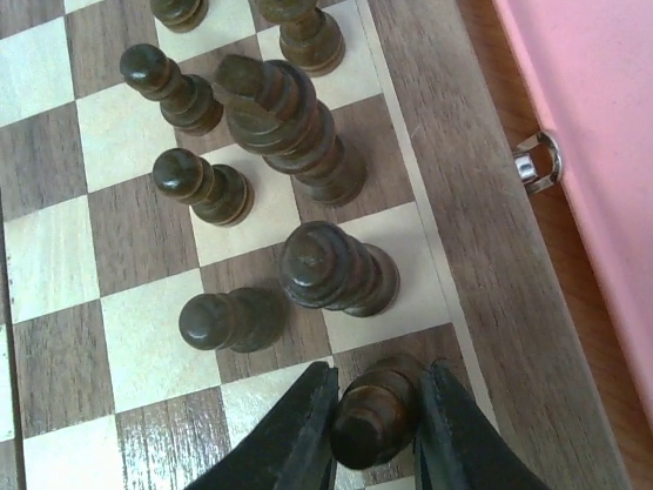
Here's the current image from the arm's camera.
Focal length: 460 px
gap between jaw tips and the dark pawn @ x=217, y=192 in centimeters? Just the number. 5.9
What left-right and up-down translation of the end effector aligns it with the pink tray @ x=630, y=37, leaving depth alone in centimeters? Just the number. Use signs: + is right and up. (7.3, 6.4)
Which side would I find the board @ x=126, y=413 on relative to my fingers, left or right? left
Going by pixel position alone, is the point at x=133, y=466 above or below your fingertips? below
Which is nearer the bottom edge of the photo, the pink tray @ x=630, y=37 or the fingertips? the fingertips
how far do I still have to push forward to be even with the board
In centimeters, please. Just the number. 1.3
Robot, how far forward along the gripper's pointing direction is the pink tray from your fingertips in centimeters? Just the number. 7.6
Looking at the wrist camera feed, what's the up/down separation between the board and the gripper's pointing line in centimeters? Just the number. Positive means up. -2.2
